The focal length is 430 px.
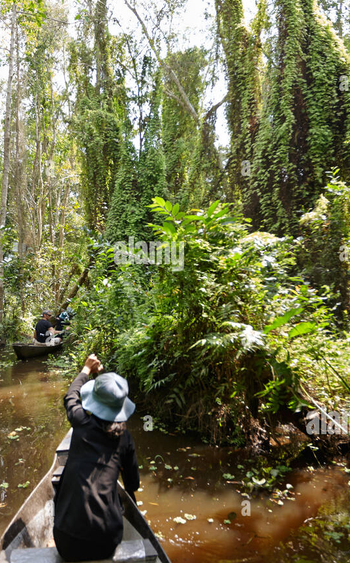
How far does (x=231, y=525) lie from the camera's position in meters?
4.57

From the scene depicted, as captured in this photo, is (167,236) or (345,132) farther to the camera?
(345,132)

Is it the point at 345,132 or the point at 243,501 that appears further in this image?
the point at 345,132

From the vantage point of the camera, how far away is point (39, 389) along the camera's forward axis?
10.2 metres

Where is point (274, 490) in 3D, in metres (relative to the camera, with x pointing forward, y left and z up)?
(5.18, -1.18, -2.49)

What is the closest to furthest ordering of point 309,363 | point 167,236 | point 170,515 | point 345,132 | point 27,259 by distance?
point 170,515 < point 309,363 < point 167,236 < point 345,132 < point 27,259

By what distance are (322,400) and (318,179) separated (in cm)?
686

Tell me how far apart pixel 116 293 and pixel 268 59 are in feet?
27.1

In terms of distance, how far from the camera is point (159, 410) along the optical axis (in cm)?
737

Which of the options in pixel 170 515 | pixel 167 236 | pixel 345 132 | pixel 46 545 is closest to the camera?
pixel 46 545

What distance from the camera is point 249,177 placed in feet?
40.8

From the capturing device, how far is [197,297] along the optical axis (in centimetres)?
648

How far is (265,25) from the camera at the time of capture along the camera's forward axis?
13.1 m

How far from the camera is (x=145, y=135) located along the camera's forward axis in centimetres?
1925

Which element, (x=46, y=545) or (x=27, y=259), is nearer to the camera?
(x=46, y=545)

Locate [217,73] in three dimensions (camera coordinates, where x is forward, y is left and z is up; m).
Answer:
(20.28, -1.93, 9.72)

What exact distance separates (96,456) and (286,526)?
2480 millimetres

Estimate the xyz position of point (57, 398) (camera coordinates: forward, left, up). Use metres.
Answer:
(9.40, 2.63, -2.62)

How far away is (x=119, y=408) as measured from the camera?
3.26m

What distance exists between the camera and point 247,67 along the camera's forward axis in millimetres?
13748

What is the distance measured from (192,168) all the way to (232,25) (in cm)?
513

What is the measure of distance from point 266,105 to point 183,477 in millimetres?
10388

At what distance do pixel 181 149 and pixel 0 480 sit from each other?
17.0 metres
